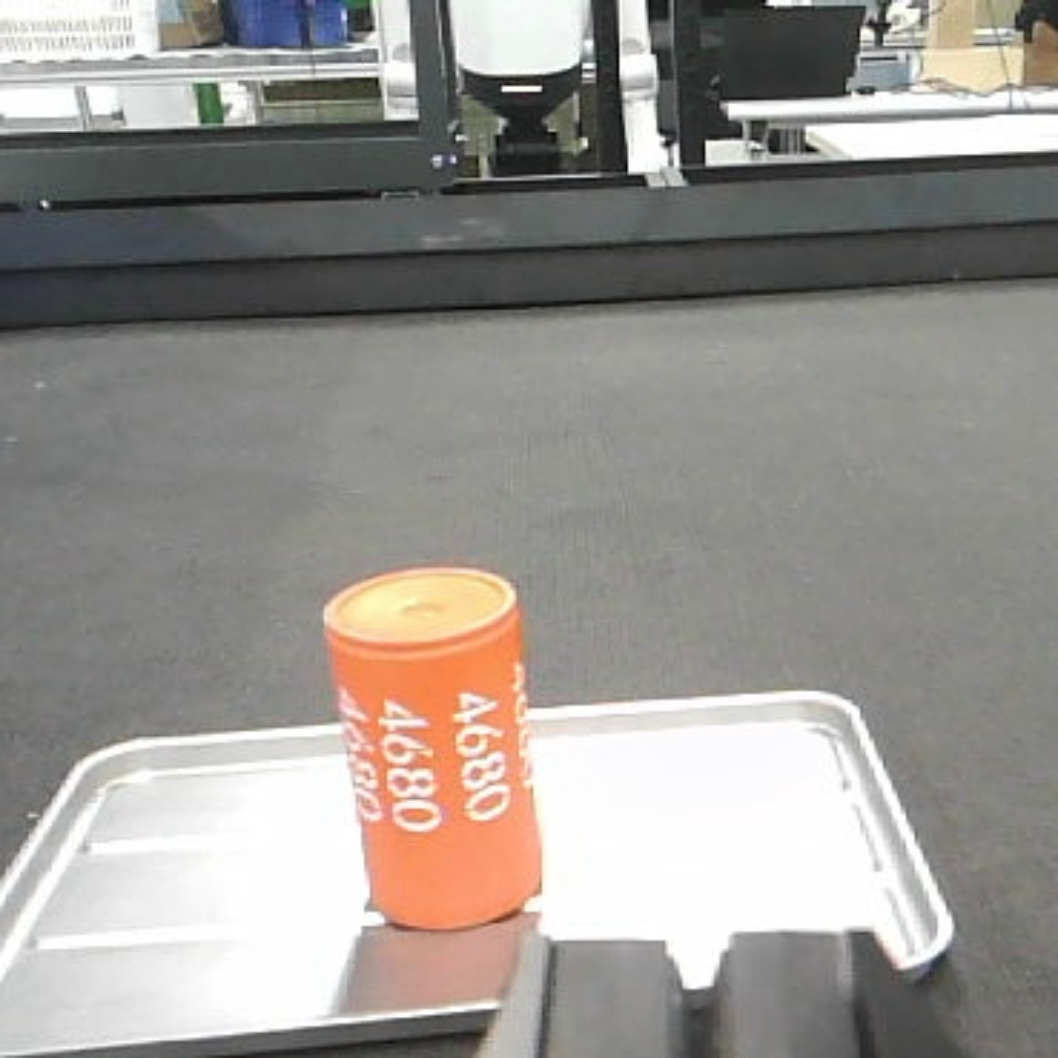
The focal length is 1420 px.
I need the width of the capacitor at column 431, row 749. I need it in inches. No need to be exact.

2 inches

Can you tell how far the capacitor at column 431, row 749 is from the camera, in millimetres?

338 millimetres

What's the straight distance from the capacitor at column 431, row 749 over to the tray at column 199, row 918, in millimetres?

82 millimetres

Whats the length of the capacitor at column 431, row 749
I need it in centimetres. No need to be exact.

9 centimetres

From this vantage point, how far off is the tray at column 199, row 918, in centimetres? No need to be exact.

36 centimetres

